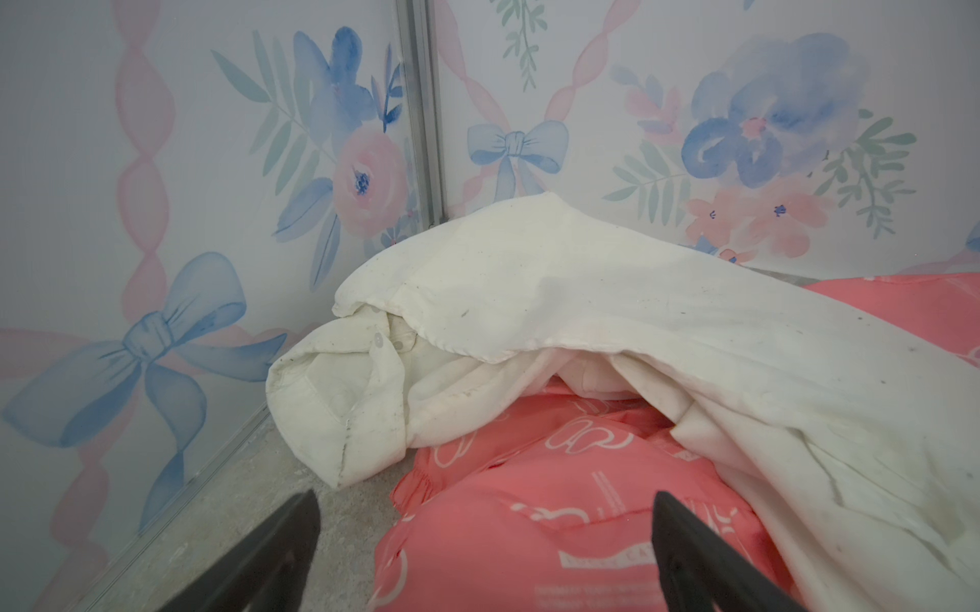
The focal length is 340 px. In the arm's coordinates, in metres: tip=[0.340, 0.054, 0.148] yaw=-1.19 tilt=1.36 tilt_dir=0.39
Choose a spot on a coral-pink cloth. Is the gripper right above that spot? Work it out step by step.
Coral-pink cloth: at (529, 503)
Spot straight below the gripper: (480, 542)
Offset right in the picture ≈ 0.017 m
Offset up in the picture ≈ 0.014 m
Picture right, in the arm's axes = (cos(yaw), sin(yaw)) = (cos(-1.19), sin(-1.19)) = (0.372, -0.928)
Picture up, in the arm's axes = (-sin(yaw), cos(yaw)) = (0.928, 0.372)
Move = offset right · picture right + offset up · picture up = 0.017 · (0.372, -0.928) + 0.014 · (0.928, 0.372) = (0.019, -0.011) m
Goal = tip + move = (0.340, 0.054) + (0.019, -0.011) = (0.359, 0.043) m
Distance to move = √(0.019² + (-0.011)²) = 0.022 m
Lined up (within 0.02 m)? 0.022 ≥ 0.02, so no
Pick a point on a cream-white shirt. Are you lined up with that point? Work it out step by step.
Cream-white shirt: at (529, 297)
Spot straight below the gripper: (480, 542)
Offset right in the picture ≈ 0.041 m
Offset up in the picture ≈ 0.188 m
Picture right, in the arm's axes = (cos(yaw), sin(yaw)) = (cos(-1.19), sin(-1.19)) = (0.372, -0.928)
Picture up, in the arm's axes = (-sin(yaw), cos(yaw)) = (0.928, 0.372)
Move = offset right · picture right + offset up · picture up = 0.041 · (0.372, -0.928) + 0.188 · (0.928, 0.372) = (0.190, 0.032) m
Goal = tip + move = (0.340, 0.054) + (0.190, 0.032) = (0.530, 0.086) m
Distance to move = √(0.190² + 0.032²) = 0.193 m
Lined up (within 0.02 m)? 0.193 ≥ 0.02, so no
